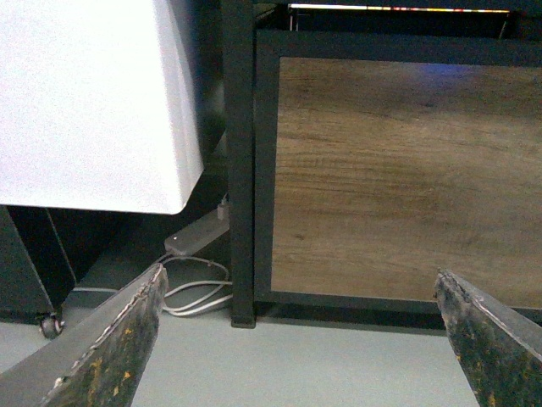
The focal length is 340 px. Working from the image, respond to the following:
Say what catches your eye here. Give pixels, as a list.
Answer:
- white power strip (196,236)
- black corner leg (239,169)
- white cabinet (85,102)
- pale floor (321,365)

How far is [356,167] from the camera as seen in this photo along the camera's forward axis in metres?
0.47

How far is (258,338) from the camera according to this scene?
681 millimetres

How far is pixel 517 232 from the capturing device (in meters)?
0.51

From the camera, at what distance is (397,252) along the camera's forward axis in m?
0.55

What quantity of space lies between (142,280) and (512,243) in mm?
596

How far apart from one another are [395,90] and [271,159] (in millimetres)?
181

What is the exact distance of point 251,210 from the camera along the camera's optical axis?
53.1 centimetres

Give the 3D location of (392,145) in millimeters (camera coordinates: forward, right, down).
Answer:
(447, 162, -82)

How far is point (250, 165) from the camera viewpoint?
48.3 cm

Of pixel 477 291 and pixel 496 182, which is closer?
pixel 477 291

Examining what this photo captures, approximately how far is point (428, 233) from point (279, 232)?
232 millimetres

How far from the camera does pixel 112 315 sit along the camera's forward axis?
74 millimetres

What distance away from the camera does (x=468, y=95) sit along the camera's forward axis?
16.03 inches

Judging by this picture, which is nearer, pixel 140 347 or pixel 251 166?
pixel 140 347

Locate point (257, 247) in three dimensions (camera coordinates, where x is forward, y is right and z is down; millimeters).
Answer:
(575, -22, 68)

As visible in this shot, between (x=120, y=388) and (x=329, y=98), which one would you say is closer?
(x=120, y=388)

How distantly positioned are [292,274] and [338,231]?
129mm
